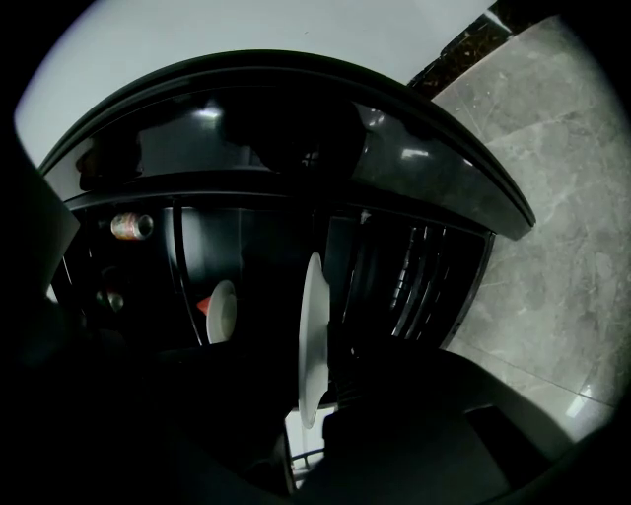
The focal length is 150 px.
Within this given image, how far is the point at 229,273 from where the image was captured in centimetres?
34.1

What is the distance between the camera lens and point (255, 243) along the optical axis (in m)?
0.344

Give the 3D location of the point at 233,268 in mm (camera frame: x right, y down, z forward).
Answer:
(-223, 43, 341)

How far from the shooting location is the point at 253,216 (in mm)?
331

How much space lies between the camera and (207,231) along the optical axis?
0.303 metres

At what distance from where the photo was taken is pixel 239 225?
320 mm

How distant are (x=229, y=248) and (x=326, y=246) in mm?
235

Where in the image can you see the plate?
[311, 330]

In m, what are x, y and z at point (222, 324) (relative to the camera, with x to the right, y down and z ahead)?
(-0.194, 0.143, 0.243)

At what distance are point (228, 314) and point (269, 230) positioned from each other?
21.2 centimetres

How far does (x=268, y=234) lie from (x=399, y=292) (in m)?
0.359

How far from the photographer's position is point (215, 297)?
0.231 m

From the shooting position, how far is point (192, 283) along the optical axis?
31.6 cm

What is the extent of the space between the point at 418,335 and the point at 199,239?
54.8cm

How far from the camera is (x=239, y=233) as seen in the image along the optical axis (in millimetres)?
325
